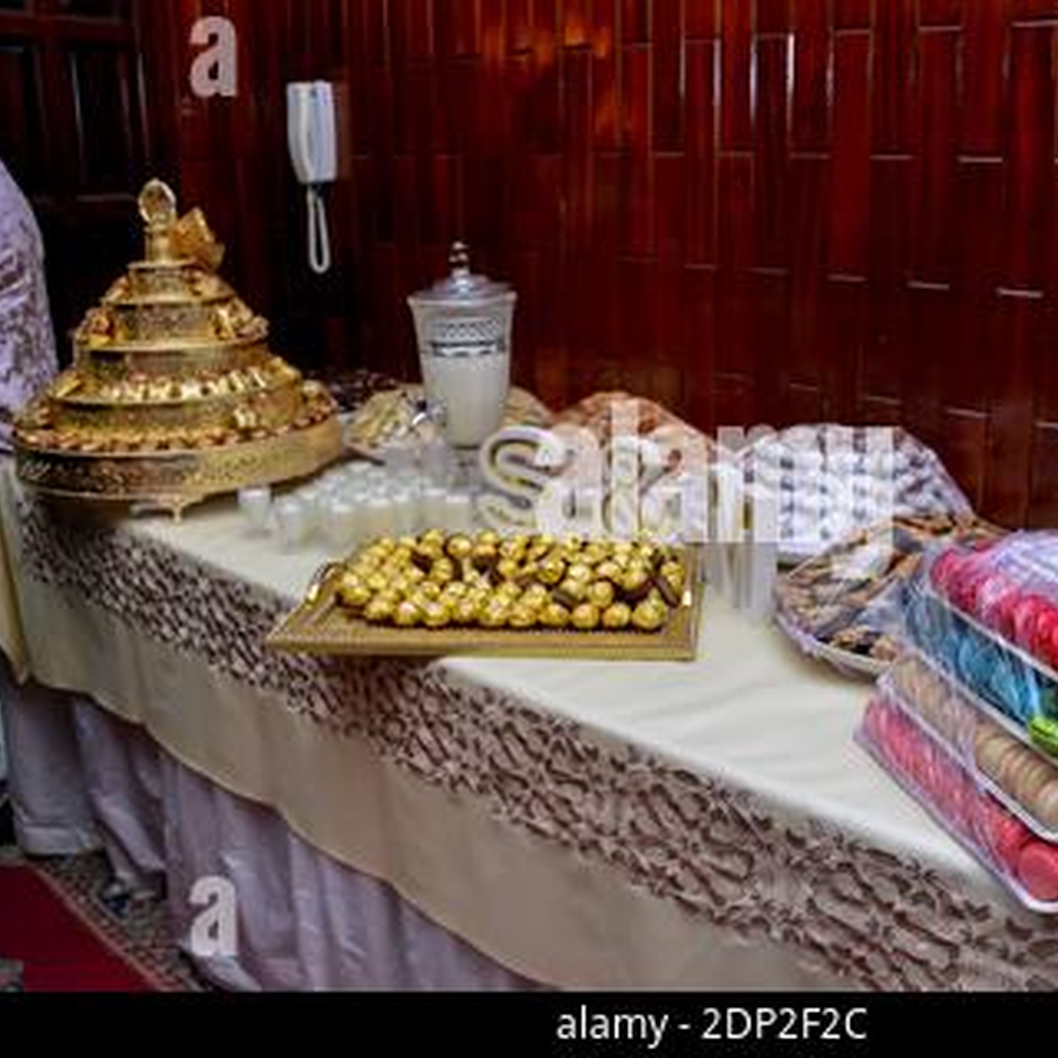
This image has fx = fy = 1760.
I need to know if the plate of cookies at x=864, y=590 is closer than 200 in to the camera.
yes
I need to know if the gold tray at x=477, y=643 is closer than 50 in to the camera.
no
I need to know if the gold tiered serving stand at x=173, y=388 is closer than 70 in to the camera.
no
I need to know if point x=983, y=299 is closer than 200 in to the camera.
yes
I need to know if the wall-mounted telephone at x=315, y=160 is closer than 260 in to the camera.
yes
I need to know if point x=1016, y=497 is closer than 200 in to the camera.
yes
